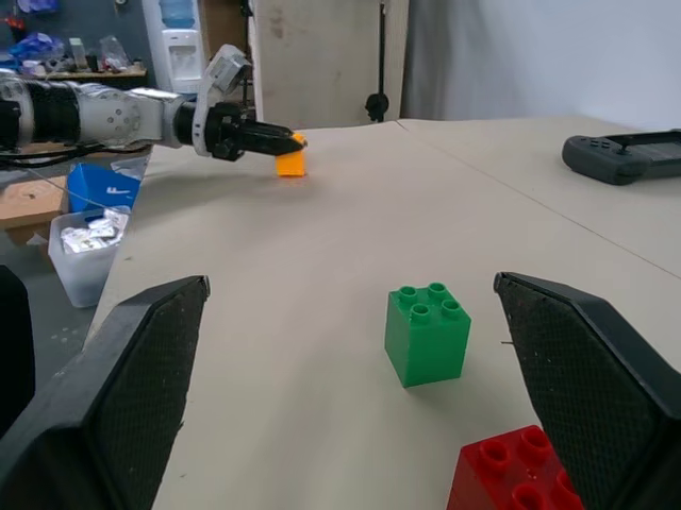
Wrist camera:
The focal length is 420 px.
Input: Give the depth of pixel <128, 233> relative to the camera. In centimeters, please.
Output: ~35.8 centimeters
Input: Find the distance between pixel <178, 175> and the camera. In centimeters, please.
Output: ~49.2 centimeters
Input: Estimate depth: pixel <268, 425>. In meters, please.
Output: ~0.190 meters
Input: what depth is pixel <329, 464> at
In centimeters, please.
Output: ~17.2 centimeters
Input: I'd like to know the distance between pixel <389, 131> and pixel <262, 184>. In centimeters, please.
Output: ~31.5 centimeters
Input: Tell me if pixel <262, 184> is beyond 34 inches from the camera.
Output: no
